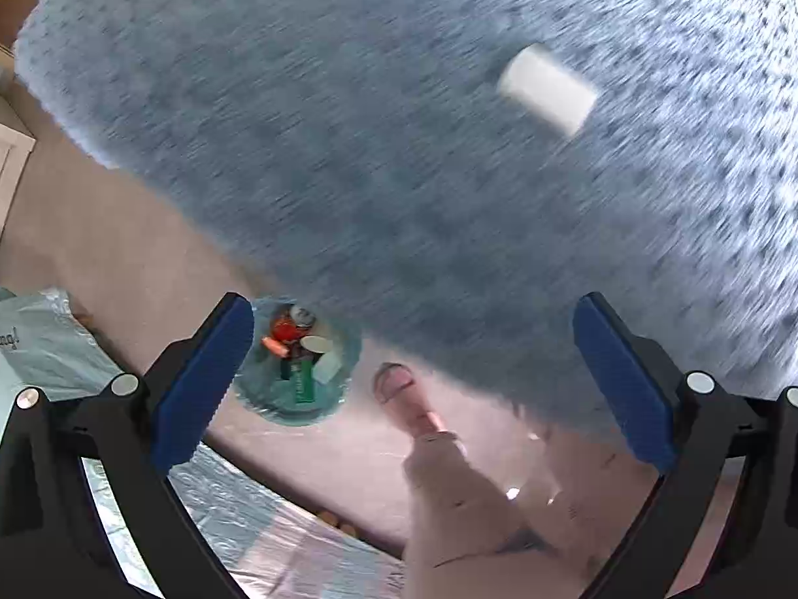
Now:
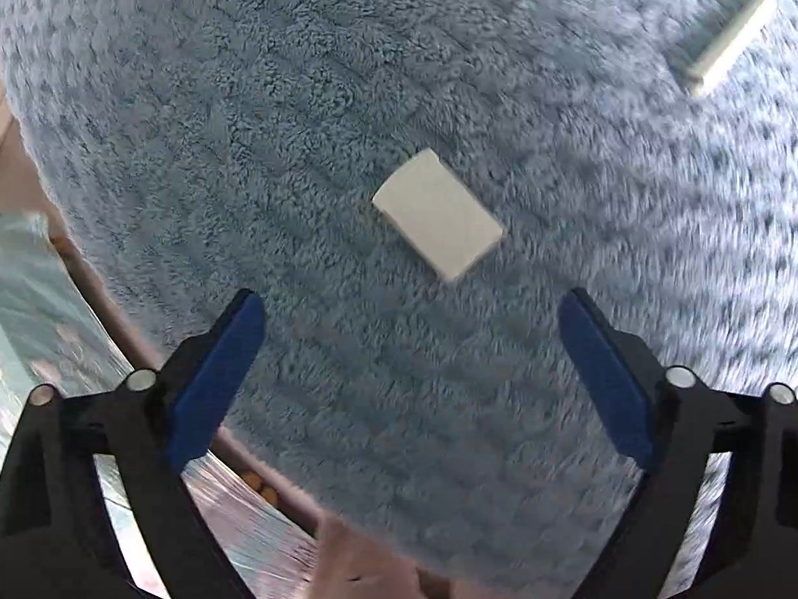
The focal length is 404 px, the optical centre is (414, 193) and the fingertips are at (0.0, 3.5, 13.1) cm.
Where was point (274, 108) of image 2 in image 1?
[395, 39]
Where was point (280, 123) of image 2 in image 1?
[404, 49]
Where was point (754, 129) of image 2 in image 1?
[733, 15]
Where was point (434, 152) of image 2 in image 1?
[531, 51]
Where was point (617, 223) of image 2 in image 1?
[666, 83]
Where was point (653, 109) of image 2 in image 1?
[662, 9]
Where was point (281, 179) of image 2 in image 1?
[416, 89]
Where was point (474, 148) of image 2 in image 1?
[556, 46]
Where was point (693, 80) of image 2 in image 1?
out of view
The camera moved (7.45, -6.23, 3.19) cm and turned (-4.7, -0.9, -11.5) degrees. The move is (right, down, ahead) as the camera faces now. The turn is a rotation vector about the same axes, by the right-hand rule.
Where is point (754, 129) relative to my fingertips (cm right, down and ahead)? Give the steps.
In image 1: (733, 15)
Lens distortion: too large to triangulate
Estimated depth ~ 16.4 cm
Right of the camera ~ 19.1 cm
Down from the camera ~ -3.6 cm
From the fingertips = (right, down, depth) - fingertips = (19.1, -3.6, 16.4) - (0.0, 3.5, 13.1) = (19.1, -7.1, 3.3) cm
If I closed now, would that point be between the fingertips? no
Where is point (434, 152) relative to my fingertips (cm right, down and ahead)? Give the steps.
In image 1: (531, 51)
Lens distortion: too large to triangulate
Estimated depth ~ 16.5 cm
Right of the camera = (x - centre x) * depth / focal length = (434 - 414) * 16.5 / 404 = 0.8 cm
Down from the camera = (y - centre y) * depth / focal length = (152 - 193) * 16.5 / 404 = -1.7 cm
From the fingertips = (right, down, depth) - fingertips = (0.8, -1.7, 16.5) - (0.0, 3.5, 13.1) = (0.8, -5.2, 3.4) cm
If I closed now, would that point be between the fingertips? no
